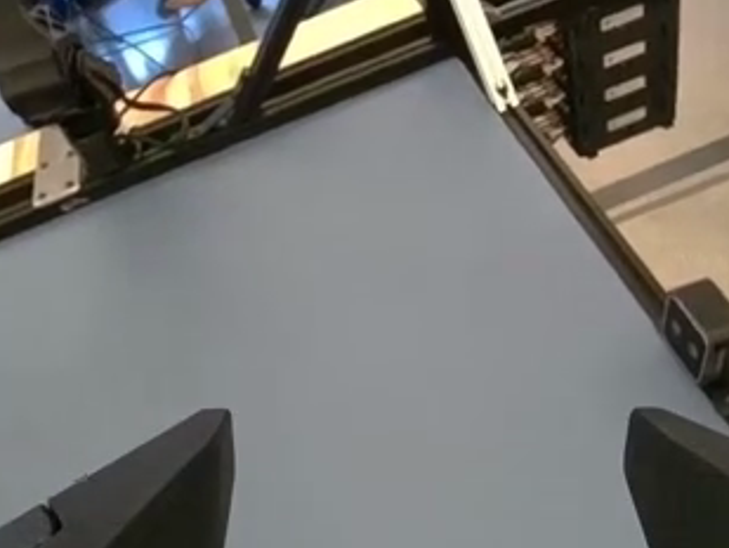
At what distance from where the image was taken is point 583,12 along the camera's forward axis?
77.6 cm

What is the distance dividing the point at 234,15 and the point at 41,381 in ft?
5.817

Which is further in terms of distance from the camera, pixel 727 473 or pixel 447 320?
pixel 447 320

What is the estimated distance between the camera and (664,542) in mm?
94

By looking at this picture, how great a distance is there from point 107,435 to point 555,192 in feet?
1.290

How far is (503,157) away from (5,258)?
1.635 feet

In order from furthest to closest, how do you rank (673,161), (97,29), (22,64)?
(97,29) > (673,161) > (22,64)

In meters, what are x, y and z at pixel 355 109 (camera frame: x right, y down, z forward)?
(-0.010, -0.162, 0.766)

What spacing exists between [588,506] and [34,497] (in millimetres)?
387

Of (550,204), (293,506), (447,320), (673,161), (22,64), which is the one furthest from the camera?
(673,161)

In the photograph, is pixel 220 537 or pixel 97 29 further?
pixel 97 29

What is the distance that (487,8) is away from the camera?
0.775 m

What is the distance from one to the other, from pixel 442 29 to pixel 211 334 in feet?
1.252

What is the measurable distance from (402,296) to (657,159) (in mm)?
1486

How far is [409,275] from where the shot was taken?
1.943ft

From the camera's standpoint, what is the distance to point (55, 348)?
65.1cm

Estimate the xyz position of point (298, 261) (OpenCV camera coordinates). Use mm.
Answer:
(-55, -10, 640)

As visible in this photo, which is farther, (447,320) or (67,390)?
(67,390)

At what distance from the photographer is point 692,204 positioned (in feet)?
5.697

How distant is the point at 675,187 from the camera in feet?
5.859

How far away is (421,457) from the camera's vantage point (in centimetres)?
48.1

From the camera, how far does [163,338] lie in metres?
0.620

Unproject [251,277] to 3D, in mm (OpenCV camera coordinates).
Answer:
(-95, 4, 642)
